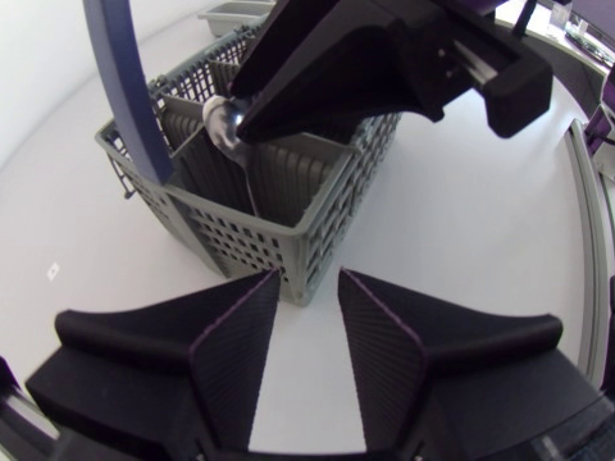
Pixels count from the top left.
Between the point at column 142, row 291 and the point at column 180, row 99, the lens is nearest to the point at column 180, row 99.
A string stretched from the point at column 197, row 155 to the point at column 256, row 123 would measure 63 mm.
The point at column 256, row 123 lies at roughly 115 mm from the camera.
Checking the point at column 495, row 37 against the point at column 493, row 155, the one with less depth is the point at column 495, row 37.
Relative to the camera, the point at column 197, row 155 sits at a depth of 160 mm.
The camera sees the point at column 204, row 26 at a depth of 507 mm.
